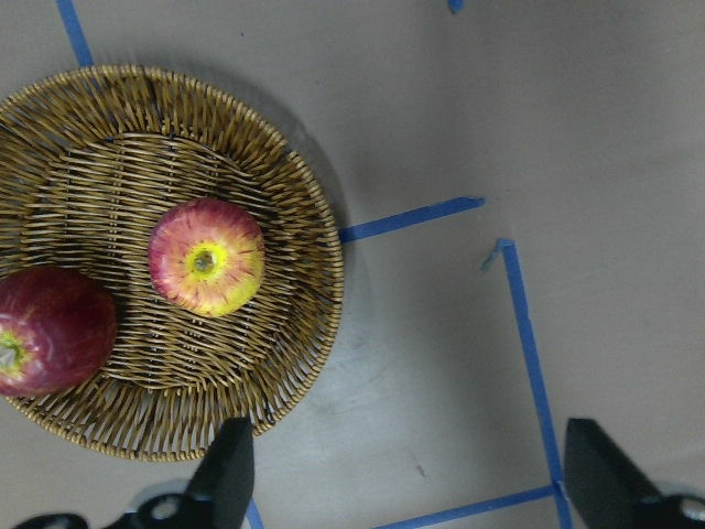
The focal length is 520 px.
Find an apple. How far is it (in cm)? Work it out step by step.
Position in the image: (206, 243)
Edges: (205, 198), (205, 315)
Apparent size = 315 - 198 = 117 px
Real size ≈ 6.8 cm
Depth = focal length × real size / apparent size = 520 × 6.8 / 117 = 30.2 cm
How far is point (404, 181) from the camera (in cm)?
34.9
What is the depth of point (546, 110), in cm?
34.0
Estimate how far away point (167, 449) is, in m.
0.361
